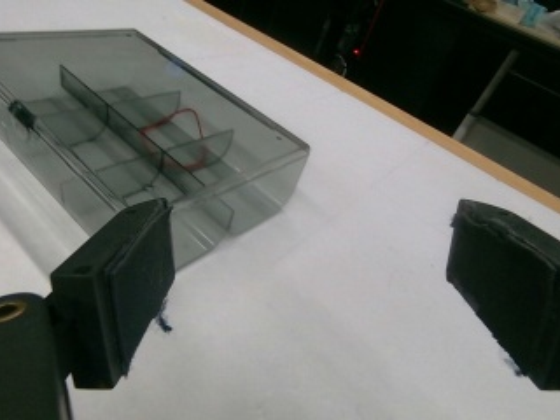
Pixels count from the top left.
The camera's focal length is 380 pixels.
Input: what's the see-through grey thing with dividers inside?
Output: a plastic compartment box
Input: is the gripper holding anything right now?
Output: No, it's empty
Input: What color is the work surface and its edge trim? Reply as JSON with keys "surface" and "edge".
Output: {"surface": "white", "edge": "light brown"}
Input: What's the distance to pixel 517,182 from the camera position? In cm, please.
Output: roughly 44.4 cm
